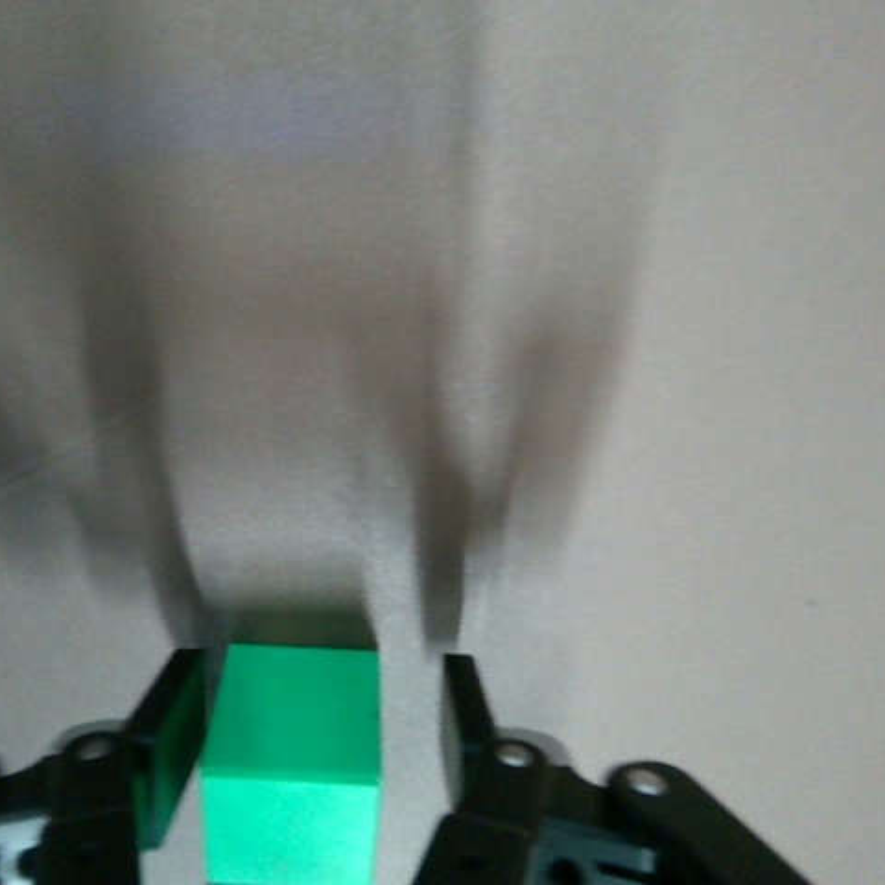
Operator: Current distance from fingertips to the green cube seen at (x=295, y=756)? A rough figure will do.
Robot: Around 0.03 m, I'd say.
